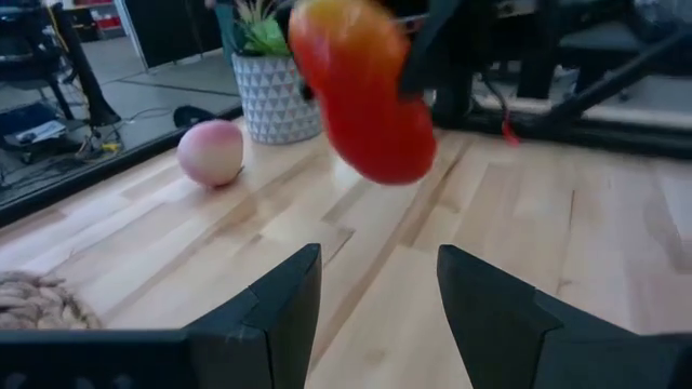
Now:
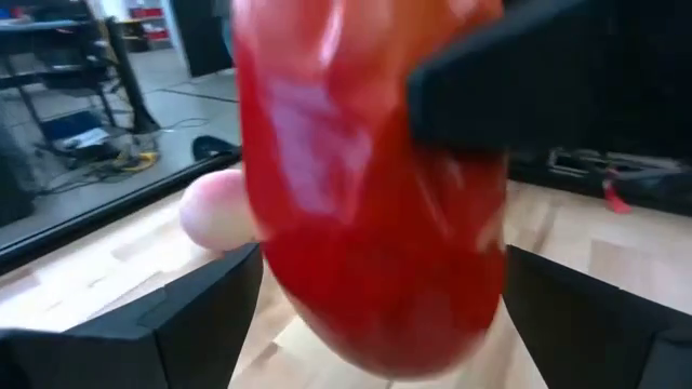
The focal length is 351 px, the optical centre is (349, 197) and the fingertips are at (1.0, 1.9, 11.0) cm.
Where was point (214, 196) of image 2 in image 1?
[211, 137]
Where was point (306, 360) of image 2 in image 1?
[281, 240]
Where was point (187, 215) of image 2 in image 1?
[187, 155]
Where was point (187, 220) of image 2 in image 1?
[187, 160]
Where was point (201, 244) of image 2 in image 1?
[198, 180]
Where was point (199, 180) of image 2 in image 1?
[194, 129]
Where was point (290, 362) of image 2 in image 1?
[270, 243]
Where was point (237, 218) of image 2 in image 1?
[227, 157]
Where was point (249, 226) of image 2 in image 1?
[239, 160]
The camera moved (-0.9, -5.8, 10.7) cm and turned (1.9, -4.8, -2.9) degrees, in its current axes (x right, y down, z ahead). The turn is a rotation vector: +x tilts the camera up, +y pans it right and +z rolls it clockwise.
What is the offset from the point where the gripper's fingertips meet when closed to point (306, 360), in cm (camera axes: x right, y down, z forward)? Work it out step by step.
Match in image 1: (281, 240)
Lens distortion: small
Without the rotation = (281, 240) rotated by (-1.9, 4.8, 2.9) degrees = (308, 249)
Parallax in y = 249 − 360 = -111 px
Pixels from centre = 249 − 197 = 52 px
Depth = (focal length × move down − pixels from centre × move ahead) / parallax = (351 × (-5.8) − 52 × 10.7) / (-111) = (-2035.8 − 556.4) / (-111) = -2592.2 / (-111) = 23.4 cm
Right of the camera = (x − centre x) × depth / focal length = (306 − 349) × 23.4 / 351 = -2.9 cm
Down from the camera = (y − centre y) × depth / focal length = (360 − 197) × 23.4 / 351 = 10.9 cm
From the fingertips = (right, down, depth) − fingertips = (-2.9, 10.9, 23.4) − (1.0, 1.9, 11.0) = (-3.9, 9.0, 12.4) cm
Would the fingertips close on that exact spot? no
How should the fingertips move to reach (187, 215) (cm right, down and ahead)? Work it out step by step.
Match in image 1: (187, 155)
Lens distortion: small
Without the rotation = (187, 155) rotated by (-1.9, 4.8, 2.9) degrees = (224, 161)
Parallax in y = 161 − 215 = -54 px
Pixels from centre = 161 − 197 = -36 px
Depth = (focal length × move down − pixels from centre × move ahead) / parallax = (351 × (-5.8) − (-36) × 10.7) / (-54) = (-2035.8 − (-385.2)) / (-54) = -1650.6 / (-54) = 30.6 cm
Right of the camera = (x − centre x) × depth / focal length = (187 − 349) × 30.6 / 351 = -14.1 cm
Down from the camera = (y − centre y) × depth / focal length = (215 − 197) × 30.6 / 351 = 1.6 cm
From the fingertips = (right, down, depth) − fingertips = (-14.1, 1.6, 30.6) − (1.0, 1.9, 11.0) = (-15.1, -0.3, 19.6) cm
Would the fingertips close on that exact spot? no
